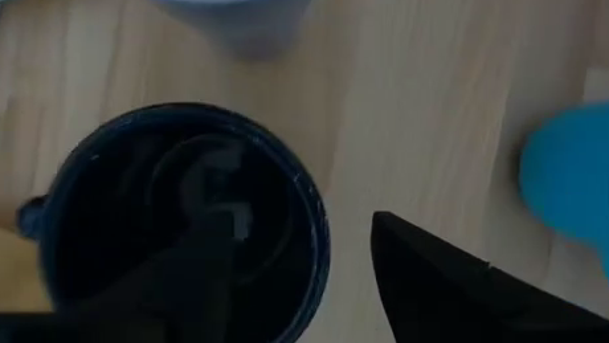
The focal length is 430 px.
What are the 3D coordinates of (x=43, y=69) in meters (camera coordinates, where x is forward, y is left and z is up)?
(0.269, 0.174, 0.068)

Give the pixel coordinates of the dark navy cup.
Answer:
[176,224]

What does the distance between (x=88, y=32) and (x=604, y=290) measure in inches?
15.16

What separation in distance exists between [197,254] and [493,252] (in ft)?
0.861

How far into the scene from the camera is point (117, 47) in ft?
0.890

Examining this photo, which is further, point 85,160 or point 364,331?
point 364,331

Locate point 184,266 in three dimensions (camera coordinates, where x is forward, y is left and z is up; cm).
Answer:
(7.3, 2.1, -1.6)

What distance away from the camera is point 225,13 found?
11.7cm

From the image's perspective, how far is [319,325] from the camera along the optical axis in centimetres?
25.6

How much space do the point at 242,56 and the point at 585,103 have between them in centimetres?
22.5

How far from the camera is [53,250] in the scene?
141 millimetres

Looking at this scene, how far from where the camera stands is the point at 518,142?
28.8 centimetres

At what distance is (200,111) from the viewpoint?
148 millimetres

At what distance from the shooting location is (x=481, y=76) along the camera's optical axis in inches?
9.62

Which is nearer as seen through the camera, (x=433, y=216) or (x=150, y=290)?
(x=150, y=290)

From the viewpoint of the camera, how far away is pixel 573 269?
11.80 inches

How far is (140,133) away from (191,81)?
0.093 metres

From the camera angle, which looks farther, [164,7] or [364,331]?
[364,331]
